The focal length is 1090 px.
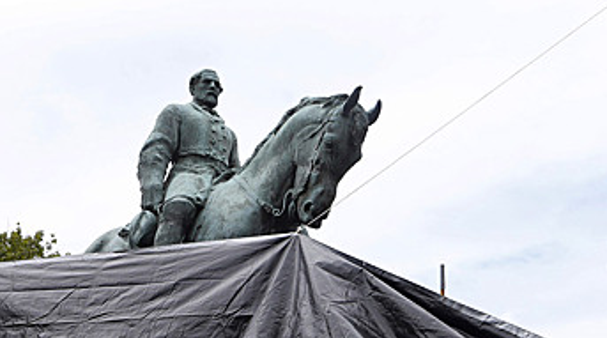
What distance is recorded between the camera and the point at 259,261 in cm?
449

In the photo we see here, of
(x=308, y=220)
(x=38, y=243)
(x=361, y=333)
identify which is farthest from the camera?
(x=38, y=243)

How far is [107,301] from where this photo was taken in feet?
15.1

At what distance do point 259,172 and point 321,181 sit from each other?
1.75 feet

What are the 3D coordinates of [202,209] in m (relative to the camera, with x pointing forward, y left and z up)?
(6.81, 0.63, -0.25)

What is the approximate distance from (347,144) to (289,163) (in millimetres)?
385

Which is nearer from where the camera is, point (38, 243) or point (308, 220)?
point (308, 220)

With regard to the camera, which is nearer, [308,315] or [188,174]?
[308,315]

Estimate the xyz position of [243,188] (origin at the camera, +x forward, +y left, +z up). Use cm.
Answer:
(680, 38, -12)

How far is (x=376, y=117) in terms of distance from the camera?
6925 mm

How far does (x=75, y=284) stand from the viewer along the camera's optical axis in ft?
15.6

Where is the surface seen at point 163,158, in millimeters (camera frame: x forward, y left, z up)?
(7040, 903, 68)

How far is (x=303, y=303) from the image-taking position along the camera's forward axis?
4202 mm

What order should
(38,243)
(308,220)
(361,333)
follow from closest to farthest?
(361,333), (308,220), (38,243)

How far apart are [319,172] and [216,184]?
0.82 metres

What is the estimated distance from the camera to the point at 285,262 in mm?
4432

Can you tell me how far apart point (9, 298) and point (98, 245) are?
2.84 metres

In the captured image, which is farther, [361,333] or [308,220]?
[308,220]

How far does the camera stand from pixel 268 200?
6681 mm

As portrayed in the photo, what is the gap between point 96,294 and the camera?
15.3ft

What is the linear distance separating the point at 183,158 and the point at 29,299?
2546 millimetres

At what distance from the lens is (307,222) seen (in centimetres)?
650

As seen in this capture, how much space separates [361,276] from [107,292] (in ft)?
3.75
